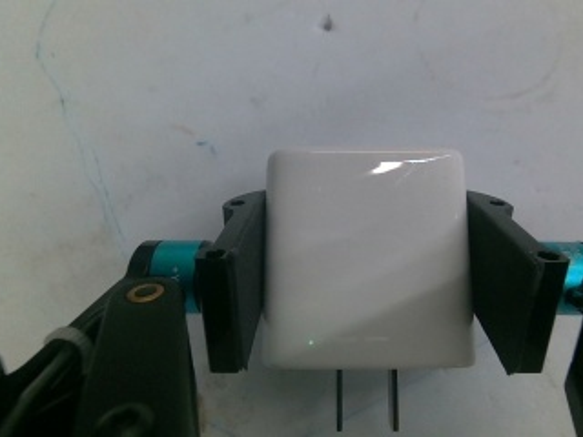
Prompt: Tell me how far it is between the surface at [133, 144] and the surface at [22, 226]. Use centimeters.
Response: About 4.2 centimeters.

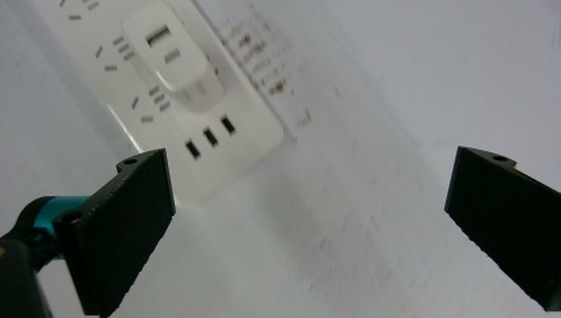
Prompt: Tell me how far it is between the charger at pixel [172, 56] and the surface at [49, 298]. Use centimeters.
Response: About 18.7 centimeters.

